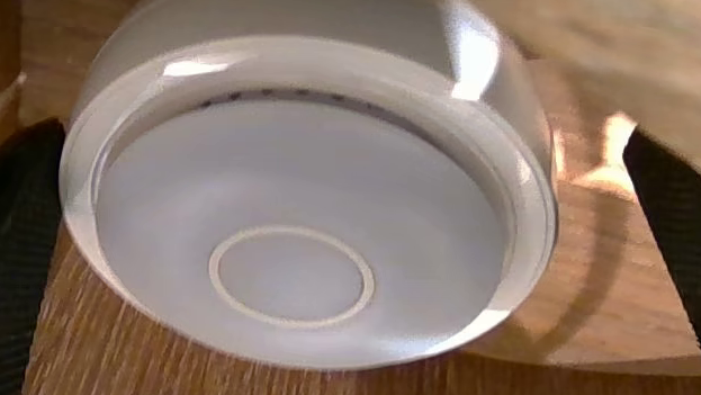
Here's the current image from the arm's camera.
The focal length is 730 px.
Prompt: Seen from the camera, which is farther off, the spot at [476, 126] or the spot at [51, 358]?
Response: the spot at [51, 358]

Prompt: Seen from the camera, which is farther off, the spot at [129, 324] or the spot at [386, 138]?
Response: the spot at [129, 324]

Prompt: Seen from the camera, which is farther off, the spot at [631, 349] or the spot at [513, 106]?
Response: the spot at [631, 349]

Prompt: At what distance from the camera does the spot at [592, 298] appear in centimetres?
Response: 21.0 cm

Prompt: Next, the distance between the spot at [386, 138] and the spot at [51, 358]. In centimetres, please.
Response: 10.9 cm

